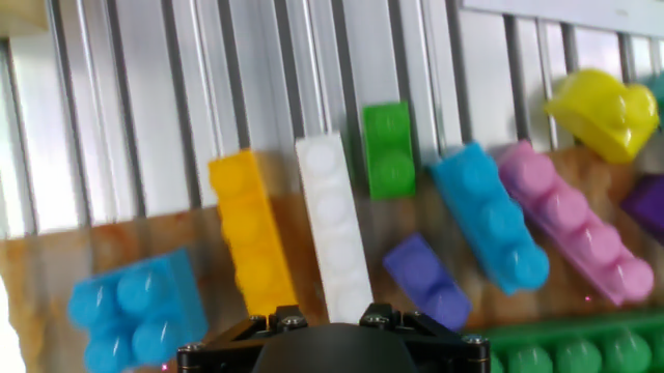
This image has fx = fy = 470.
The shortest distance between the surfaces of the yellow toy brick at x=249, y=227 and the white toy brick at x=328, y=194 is 2.1 cm.
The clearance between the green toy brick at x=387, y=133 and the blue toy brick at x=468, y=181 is 1.3 cm.
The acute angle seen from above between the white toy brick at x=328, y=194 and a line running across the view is 79 degrees.
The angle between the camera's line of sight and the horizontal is 89 degrees.
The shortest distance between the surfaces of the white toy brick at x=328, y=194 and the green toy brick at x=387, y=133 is 1.2 cm.
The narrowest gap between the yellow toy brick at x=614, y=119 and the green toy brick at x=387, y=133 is 9.8 cm.
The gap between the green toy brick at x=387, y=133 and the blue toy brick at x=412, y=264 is 2.8 cm.
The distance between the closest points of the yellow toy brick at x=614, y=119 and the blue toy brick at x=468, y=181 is 6.6 cm.
